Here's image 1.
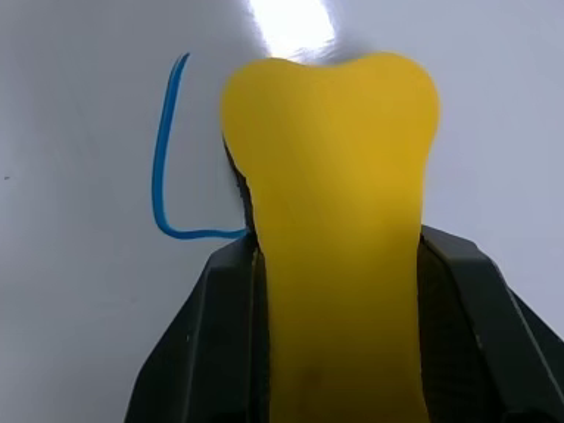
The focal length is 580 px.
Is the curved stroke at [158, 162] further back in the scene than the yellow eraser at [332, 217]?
yes
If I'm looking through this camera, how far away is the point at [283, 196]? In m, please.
0.091
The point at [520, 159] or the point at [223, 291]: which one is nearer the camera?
point at [223, 291]
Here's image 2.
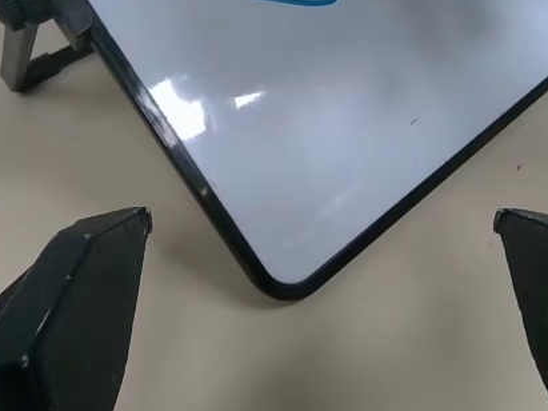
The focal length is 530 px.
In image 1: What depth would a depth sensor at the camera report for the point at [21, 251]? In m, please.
0.116
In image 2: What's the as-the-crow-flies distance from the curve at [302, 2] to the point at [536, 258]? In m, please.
0.110
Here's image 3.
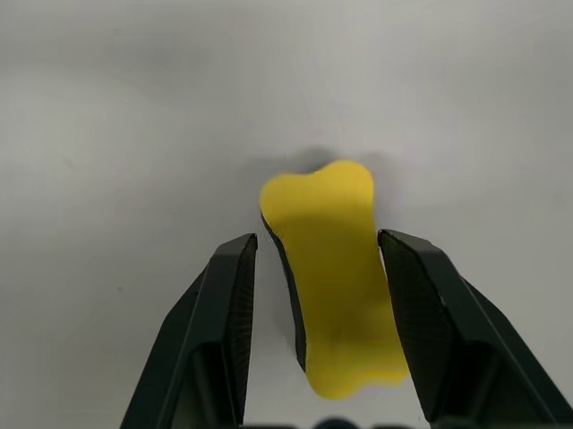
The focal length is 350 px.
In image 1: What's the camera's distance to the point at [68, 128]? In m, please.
0.115
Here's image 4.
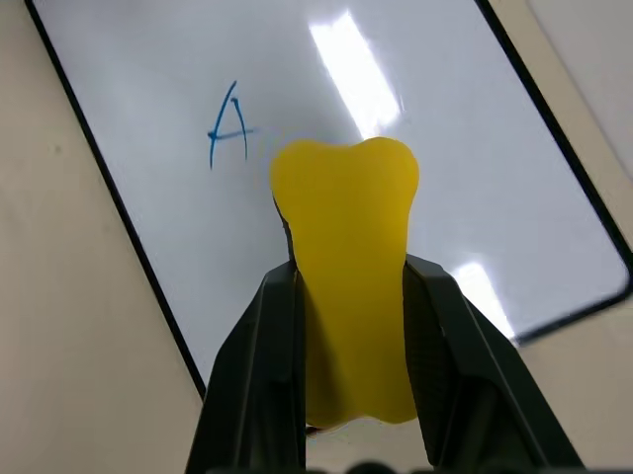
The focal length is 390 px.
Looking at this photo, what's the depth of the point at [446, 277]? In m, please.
0.080
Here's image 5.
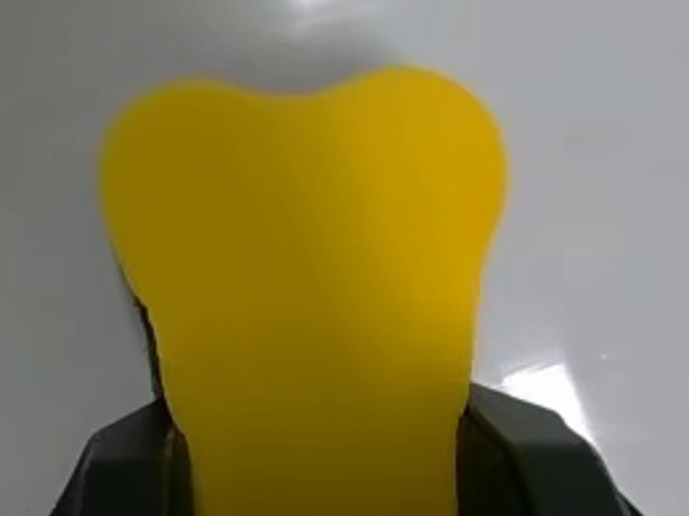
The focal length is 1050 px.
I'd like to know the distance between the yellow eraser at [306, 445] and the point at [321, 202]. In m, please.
0.020
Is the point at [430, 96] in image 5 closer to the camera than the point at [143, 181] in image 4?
yes
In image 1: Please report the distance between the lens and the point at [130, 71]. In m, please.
0.115
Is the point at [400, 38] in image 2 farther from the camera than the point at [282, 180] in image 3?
yes
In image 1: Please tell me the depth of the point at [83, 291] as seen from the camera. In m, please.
0.117
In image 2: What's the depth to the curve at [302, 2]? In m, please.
0.163
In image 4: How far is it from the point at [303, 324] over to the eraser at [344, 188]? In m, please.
0.032
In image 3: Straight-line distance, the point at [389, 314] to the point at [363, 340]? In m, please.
0.010
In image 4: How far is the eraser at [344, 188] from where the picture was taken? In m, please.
0.090
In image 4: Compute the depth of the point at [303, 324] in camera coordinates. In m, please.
0.083
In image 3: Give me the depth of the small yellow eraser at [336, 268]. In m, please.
0.097
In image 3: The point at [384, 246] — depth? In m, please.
0.095
